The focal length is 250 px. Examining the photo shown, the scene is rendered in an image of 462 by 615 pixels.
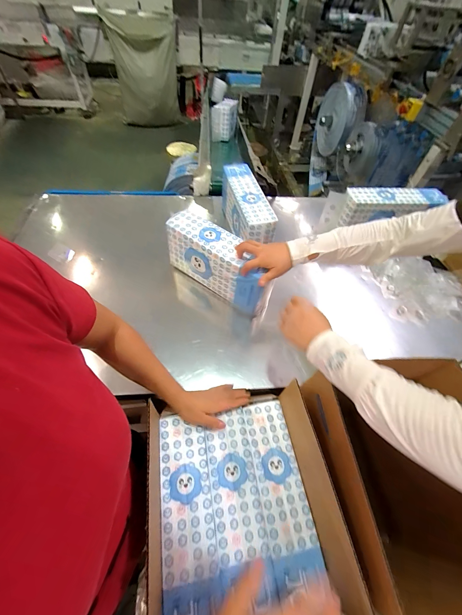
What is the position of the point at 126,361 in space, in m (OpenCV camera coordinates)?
(-0.193, 0.100, 0.463)

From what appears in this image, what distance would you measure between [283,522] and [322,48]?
2.781 m

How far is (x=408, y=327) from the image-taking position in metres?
0.743

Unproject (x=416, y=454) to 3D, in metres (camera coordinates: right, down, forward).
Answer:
(0.220, 0.175, 0.298)

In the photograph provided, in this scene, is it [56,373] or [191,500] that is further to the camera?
[191,500]

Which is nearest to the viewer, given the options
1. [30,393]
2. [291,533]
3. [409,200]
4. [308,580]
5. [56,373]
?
[30,393]

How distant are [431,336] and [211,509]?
72.4 centimetres

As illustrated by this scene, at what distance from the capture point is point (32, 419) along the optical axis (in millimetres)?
204

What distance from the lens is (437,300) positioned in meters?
0.775

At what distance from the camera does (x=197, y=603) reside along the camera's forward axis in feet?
1.234

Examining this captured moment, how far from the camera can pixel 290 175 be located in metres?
2.342

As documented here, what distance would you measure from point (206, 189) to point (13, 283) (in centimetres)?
92.1

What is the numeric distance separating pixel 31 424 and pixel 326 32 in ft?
8.705

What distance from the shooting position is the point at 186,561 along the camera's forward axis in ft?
1.307

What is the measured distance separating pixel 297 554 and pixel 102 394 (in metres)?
0.428

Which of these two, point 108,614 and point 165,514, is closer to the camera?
point 108,614

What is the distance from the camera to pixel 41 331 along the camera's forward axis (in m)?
0.239

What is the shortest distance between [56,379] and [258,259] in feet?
1.492

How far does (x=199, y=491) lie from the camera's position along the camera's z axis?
447 millimetres

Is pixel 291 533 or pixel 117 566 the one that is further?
pixel 291 533

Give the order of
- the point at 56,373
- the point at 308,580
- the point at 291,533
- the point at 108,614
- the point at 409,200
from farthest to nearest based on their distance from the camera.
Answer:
the point at 409,200, the point at 291,533, the point at 308,580, the point at 108,614, the point at 56,373

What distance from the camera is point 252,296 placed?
654mm

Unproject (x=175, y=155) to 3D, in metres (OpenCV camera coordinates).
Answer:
(-0.505, -1.381, 2.278)
